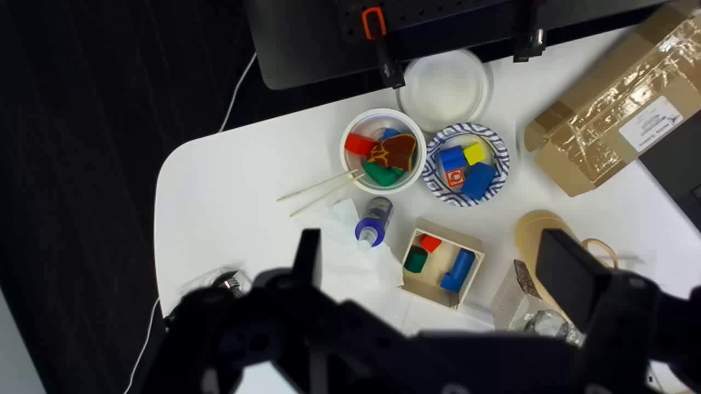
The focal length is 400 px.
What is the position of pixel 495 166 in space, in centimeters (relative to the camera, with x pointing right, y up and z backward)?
(25.0, 5.8, -71.3)

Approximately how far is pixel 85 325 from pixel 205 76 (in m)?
1.493

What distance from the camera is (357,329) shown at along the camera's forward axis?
8.9 cm

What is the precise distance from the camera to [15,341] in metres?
2.113

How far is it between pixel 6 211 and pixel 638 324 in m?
2.595

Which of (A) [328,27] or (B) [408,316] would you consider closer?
(A) [328,27]

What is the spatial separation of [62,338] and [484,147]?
2450 mm

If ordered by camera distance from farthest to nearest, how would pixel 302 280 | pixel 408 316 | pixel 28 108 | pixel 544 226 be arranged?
pixel 28 108
pixel 408 316
pixel 544 226
pixel 302 280

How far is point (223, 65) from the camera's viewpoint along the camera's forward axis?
1.555 meters

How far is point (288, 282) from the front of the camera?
11.5 cm

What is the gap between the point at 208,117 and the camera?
5.335 ft

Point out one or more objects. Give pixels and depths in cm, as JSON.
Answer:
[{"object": "blue spray bottle", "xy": [374, 221], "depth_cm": 67.2}, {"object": "white bowl", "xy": [383, 150], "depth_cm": 71.9}, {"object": "wooden box", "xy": [441, 263], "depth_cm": 79.6}, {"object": "patterned bowl", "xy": [466, 164], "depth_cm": 71.5}, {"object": "laptop", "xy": [676, 159], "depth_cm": 65.5}]

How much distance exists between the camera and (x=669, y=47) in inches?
22.92

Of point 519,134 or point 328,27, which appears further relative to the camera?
point 519,134

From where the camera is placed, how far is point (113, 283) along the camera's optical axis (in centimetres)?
197.5

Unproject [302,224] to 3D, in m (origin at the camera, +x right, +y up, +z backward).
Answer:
(-0.110, -0.054, -0.844)

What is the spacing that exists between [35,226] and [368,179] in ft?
6.610

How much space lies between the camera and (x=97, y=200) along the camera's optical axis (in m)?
1.853
